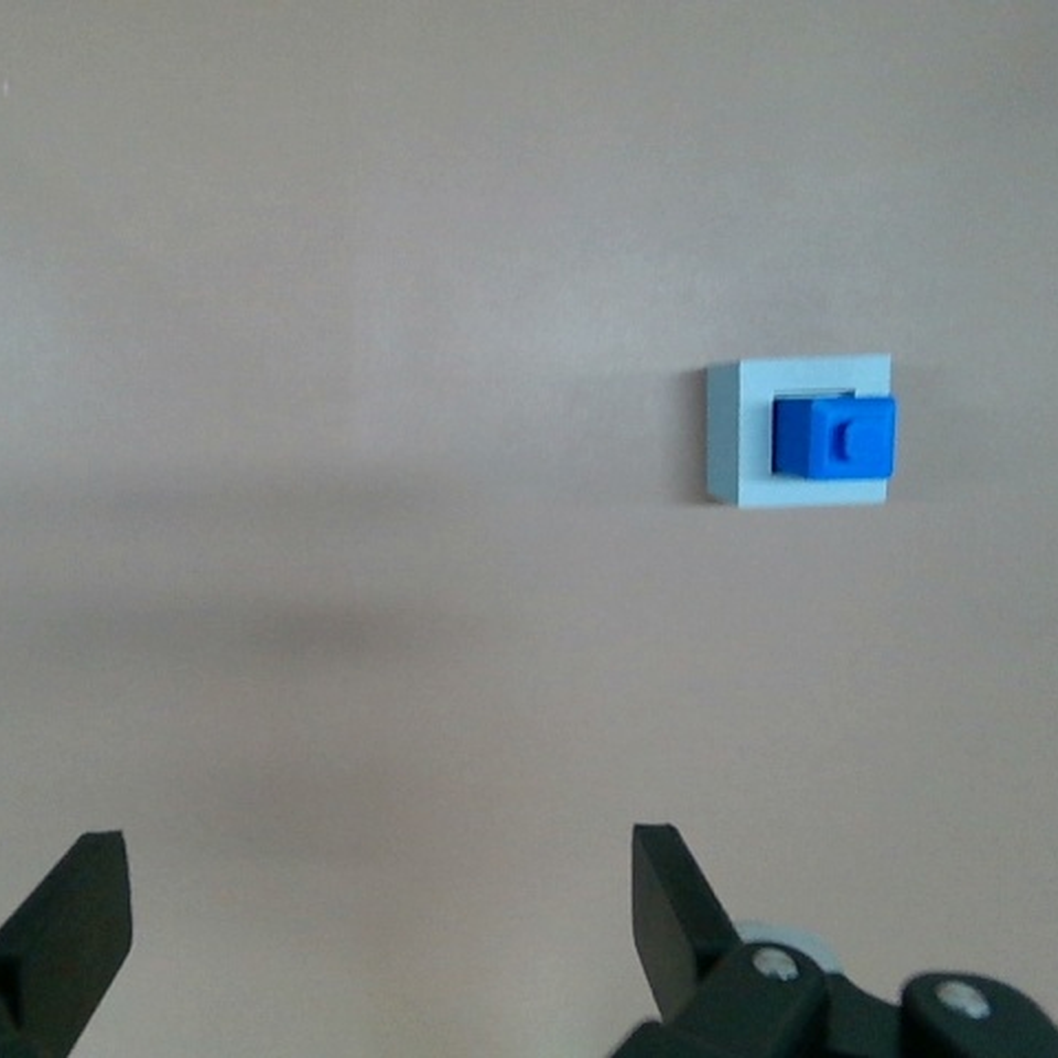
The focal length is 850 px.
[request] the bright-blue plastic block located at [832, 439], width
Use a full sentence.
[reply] The true width of the bright-blue plastic block located at [832, 439] is 0.045 m.
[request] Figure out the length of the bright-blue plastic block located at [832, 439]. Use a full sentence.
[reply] The object referred to as the bright-blue plastic block located at [832, 439] is roughly 0.065 m long.
